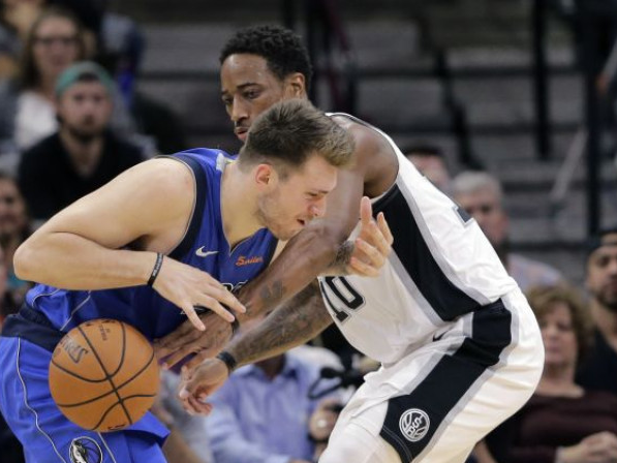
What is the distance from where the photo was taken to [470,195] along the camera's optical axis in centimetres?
1989

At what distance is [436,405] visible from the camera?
12.3 m

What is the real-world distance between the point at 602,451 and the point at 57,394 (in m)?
6.46

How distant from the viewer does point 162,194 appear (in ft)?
36.6

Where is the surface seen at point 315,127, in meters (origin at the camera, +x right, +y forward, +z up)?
(0.03, 11.38, 0.37)

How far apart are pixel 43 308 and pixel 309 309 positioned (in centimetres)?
165

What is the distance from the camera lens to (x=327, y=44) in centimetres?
2427

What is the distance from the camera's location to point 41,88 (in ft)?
73.5

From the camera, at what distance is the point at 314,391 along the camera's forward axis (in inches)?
697

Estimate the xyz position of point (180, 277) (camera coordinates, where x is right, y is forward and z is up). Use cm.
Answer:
(-44, 1092, -16)

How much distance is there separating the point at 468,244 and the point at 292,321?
98cm

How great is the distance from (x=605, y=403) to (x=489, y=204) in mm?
2153

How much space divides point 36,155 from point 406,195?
8805mm

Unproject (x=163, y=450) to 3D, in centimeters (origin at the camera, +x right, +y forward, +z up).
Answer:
(-69, 1497, -104)

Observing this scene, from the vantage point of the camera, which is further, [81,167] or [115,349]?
[81,167]

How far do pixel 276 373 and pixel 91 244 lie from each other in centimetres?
714

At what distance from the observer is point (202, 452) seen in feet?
54.5

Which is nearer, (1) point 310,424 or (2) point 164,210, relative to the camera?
(2) point 164,210

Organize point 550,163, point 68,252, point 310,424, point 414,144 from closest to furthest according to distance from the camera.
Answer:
point 68,252
point 310,424
point 414,144
point 550,163

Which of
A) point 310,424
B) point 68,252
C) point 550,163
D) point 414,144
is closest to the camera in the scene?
point 68,252

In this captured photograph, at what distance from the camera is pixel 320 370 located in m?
16.2

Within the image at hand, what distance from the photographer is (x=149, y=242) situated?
1149 centimetres

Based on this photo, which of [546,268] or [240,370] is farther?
[546,268]
